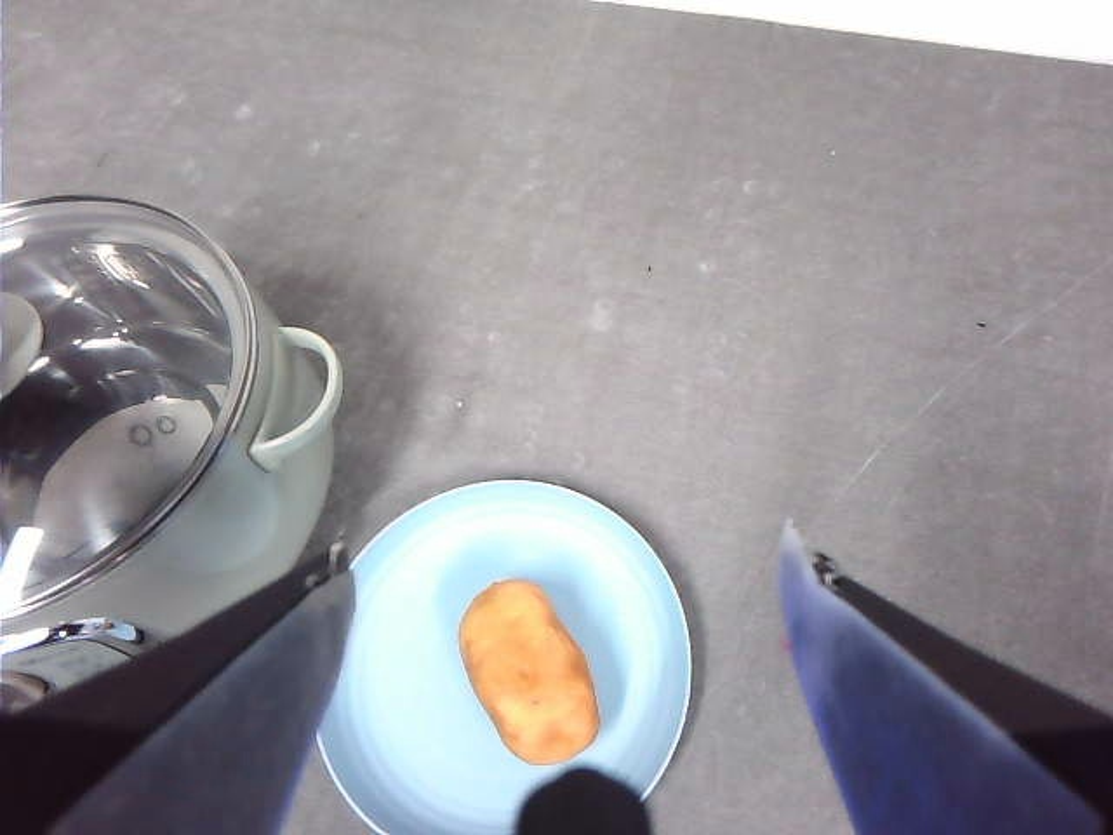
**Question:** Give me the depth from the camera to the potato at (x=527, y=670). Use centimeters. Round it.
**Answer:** 38 cm

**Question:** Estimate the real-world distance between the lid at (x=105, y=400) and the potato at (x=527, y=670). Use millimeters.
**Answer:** 317 mm

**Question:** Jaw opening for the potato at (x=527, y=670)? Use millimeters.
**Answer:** 54 mm

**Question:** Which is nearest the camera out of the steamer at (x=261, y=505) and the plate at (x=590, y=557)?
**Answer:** the steamer

